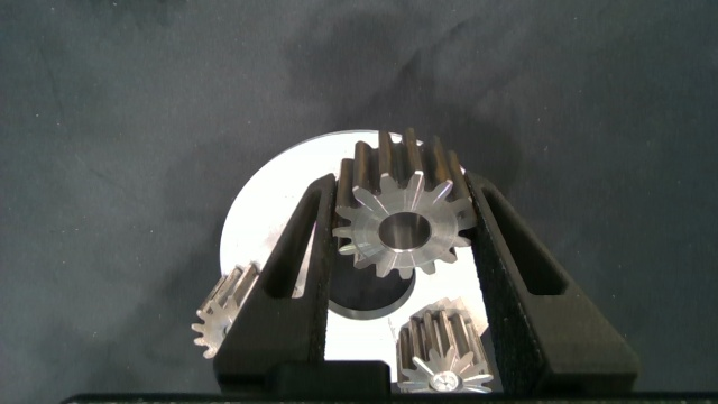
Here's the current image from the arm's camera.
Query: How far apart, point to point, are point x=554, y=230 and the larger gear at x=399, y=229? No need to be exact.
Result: 0.10 m.
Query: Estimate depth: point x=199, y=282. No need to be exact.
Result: 0.19 m.
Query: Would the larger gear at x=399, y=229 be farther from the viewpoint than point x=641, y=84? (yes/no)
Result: No.
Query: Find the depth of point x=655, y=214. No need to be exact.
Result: 0.16 m.
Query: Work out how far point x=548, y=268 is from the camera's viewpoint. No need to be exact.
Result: 0.08 m.
